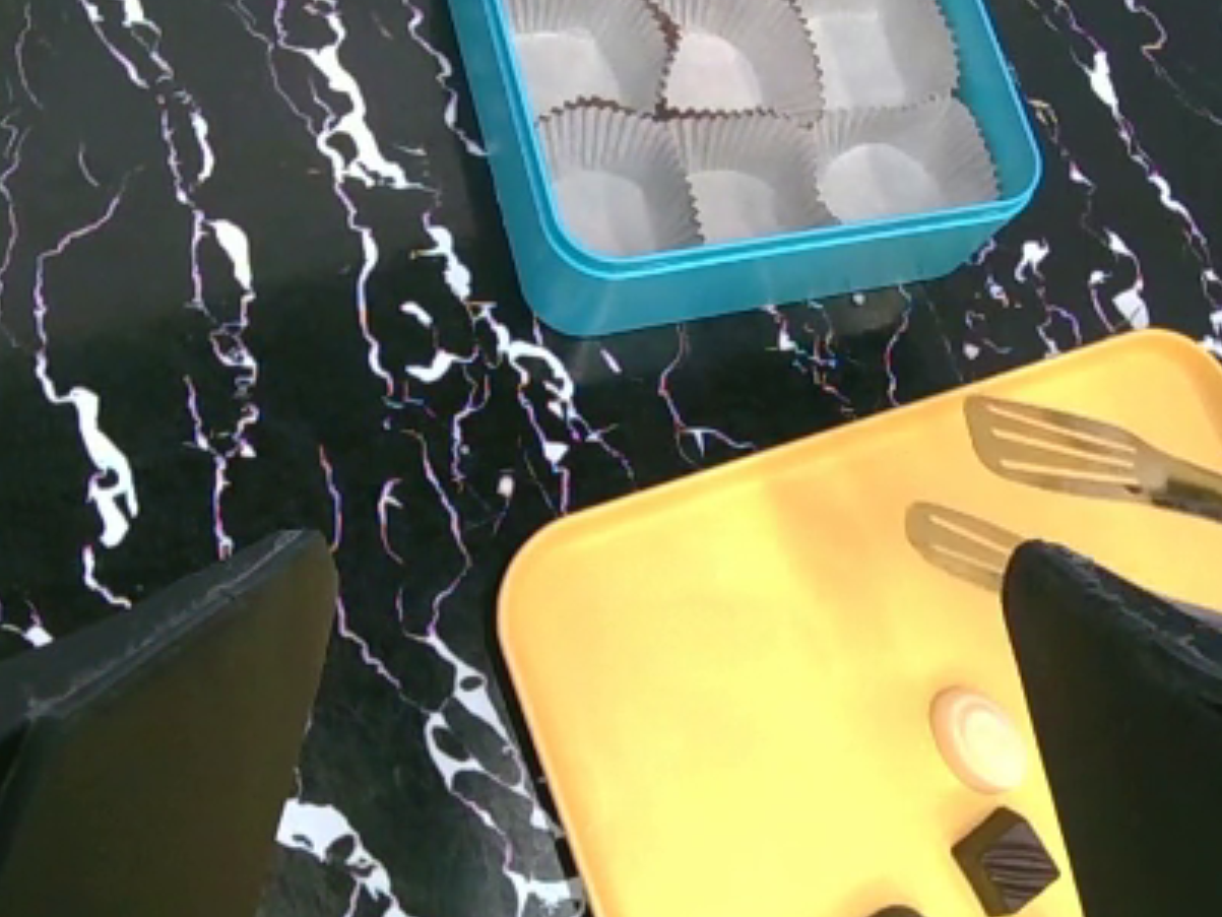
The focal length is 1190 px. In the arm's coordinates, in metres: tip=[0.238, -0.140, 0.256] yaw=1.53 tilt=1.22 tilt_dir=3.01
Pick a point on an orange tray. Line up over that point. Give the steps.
Orange tray: at (729, 638)
Spot straight below the gripper: (479, 735)
Offset right in the image: about 0.082 m
Offset up in the image: about 0.034 m
Image right, in the arm's axes = (cos(yaw), sin(yaw)) = (cos(1.53), sin(1.53)) = (0.041, 0.999)
Image up, in the arm's axes = (-sin(yaw), cos(yaw)) = (-0.999, 0.041)
Move = offset right * image right + offset up * image up = 0.082 * (0.041, 0.999) + 0.034 * (-0.999, 0.041) = (-0.031, 0.083) m
Goal = tip + move = (0.238, -0.140) + (-0.031, 0.083) = (0.207, -0.057) m
Distance to move = sqrt((-0.031)^2 + 0.083^2) = 0.089 m
Already lined up (within 0.02 m)? 0.089 >= 0.02, so no
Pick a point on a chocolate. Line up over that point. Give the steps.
Chocolate: at (1007, 866)
Spot straight below the gripper: (479, 735)
Offset right in the image: about 0.173 m
Offset up in the image: about -0.037 m
Image right, in the arm's axes = (cos(yaw), sin(yaw)) = (cos(1.53), sin(1.53)) = (0.041, 0.999)
Image up, in the arm's axes = (-sin(yaw), cos(yaw)) = (-0.999, 0.041)
Move = offset right * image right + offset up * image up = 0.173 * (0.041, 0.999) + (-0.037) * (-0.999, 0.041) = (0.044, 0.171) m
Goal = tip + move = (0.238, -0.140) + (0.044, 0.171) = (0.282, 0.031) m
Distance to move = sqrt(0.044^2 + 0.171^2) = 0.177 m
Already lined up (within 0.02 m)? 0.177 >= 0.02, so no
